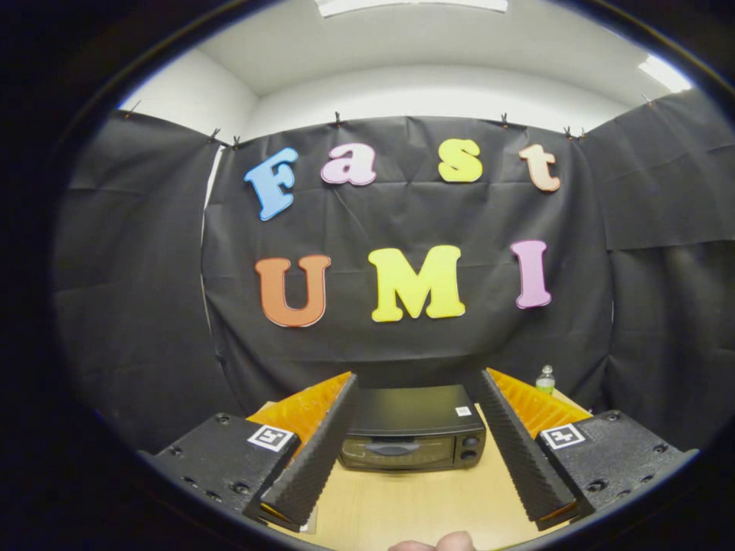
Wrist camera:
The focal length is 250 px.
Along the camera's viewing axis, the surface at (334, 306) is 90.0 cm out.
The distance between the camera and the surface at (592, 190) comes out to 75.2 cm.
From the viewpoint of this photo, the surface at (262, 262) is 94.8 cm away.
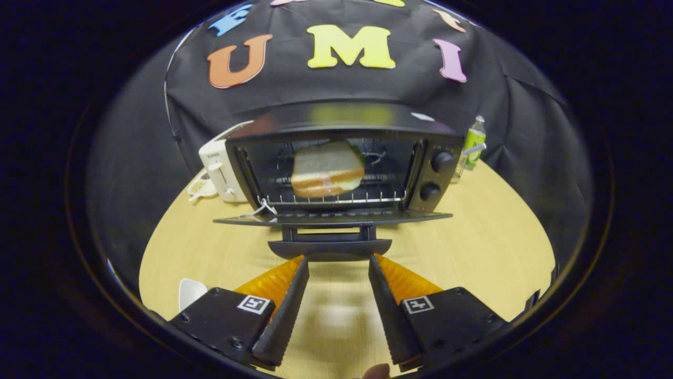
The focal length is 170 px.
Along the camera's viewing axis, the surface at (431, 255) is 23.4 cm out.
The distance between the camera and the surface at (278, 81) comes out to 47.2 cm.
From the viewpoint of this photo, the surface at (227, 270) is 20.5 cm away.
